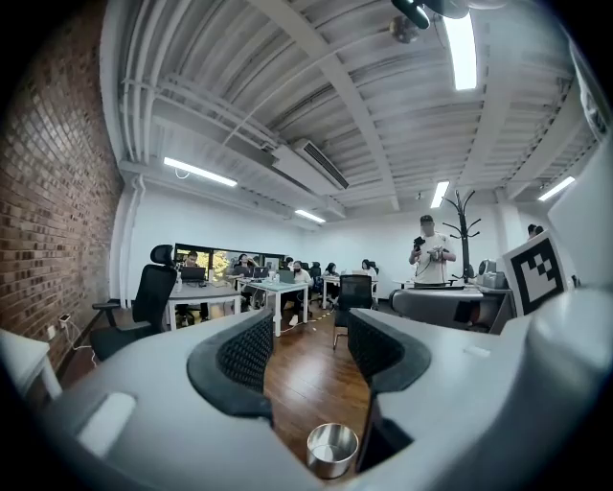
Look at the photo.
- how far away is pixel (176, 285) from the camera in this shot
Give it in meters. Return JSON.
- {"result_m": 1.196}
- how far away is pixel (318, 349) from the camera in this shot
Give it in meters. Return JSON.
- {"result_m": 1.607}
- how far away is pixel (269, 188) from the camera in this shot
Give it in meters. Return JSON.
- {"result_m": 3.484}
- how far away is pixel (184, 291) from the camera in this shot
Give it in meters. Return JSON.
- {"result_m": 1.231}
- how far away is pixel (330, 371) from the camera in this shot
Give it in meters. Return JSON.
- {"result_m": 1.184}
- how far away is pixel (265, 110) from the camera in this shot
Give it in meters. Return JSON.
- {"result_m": 1.385}
